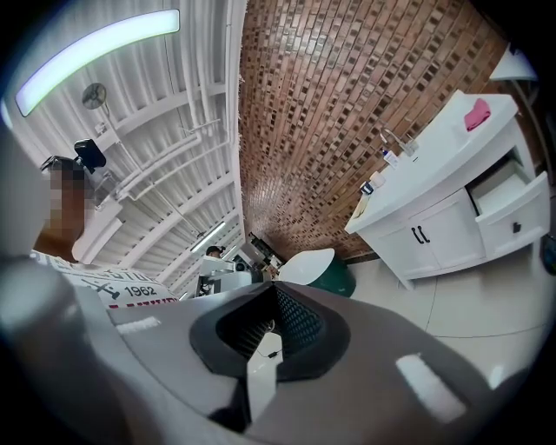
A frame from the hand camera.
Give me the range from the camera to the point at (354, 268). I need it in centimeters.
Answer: about 168.6 cm
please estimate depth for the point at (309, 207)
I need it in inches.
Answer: about 76.9 in
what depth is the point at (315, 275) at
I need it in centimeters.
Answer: about 133.7 cm
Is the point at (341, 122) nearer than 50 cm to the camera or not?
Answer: no
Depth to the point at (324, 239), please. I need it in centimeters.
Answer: about 214.2 cm
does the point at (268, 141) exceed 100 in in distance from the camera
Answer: no
